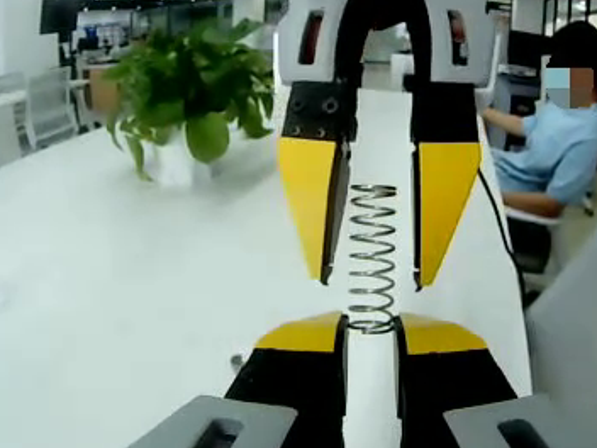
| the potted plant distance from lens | 54.1 centimetres |
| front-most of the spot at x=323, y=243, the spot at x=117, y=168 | The spot at x=323, y=243 |
